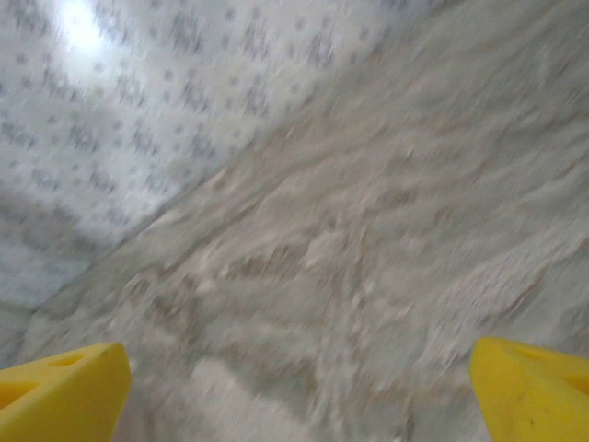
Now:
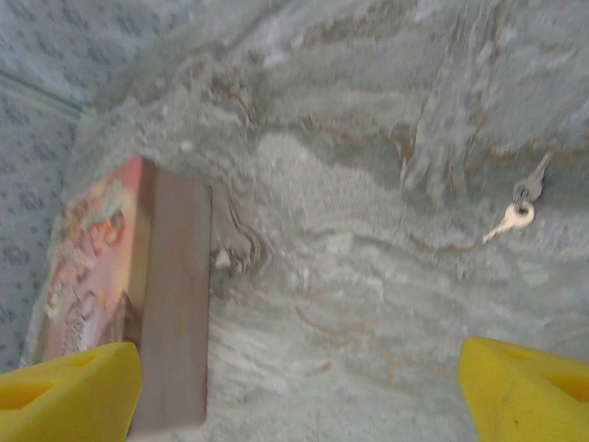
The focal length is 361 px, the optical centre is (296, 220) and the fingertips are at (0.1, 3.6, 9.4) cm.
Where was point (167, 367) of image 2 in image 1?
out of view
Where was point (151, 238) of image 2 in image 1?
out of view
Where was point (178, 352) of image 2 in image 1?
out of view
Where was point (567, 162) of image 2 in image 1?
[422, 402]
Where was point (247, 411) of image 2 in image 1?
out of view
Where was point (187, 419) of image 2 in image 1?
out of view
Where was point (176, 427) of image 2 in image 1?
out of view
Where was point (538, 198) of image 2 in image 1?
[409, 436]
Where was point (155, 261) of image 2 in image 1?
out of view
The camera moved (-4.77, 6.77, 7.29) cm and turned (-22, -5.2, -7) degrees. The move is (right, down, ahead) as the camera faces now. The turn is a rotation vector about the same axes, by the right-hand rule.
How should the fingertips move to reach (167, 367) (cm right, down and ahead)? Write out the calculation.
Same point in image 1: out of view, so can't triangulate
Depth: about 29.8 cm
Right of the camera: about -10.7 cm
Down from the camera: about 12.3 cm
From the fingertips = (right, down, depth) - fingertips = (-10.7, 12.3, 29.8) - (0.1, 3.6, 9.4) = (-10.8, 8.7, 20.4) cm
Would closing now pinch that exact spot? no
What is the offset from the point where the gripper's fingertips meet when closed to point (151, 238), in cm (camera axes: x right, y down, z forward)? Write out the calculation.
Same point in image 1: out of view, so can't triangulate
Depth: about 31.4 cm
Right of the camera = (x - centre x) * depth / focal length = (151 - 296) * 31.4 / 361 = -12.6 cm
Down from the camera = (y - centre y) * depth / focal length = (238 - 220) * 31.4 / 361 = 1.6 cm
From the fingertips = (right, down, depth) - fingertips = (-12.6, 1.6, 31.4) - (0.1, 3.6, 9.4) = (-12.7, -2.0, 22.0) cm
Would closing now pinch that exact spot? no
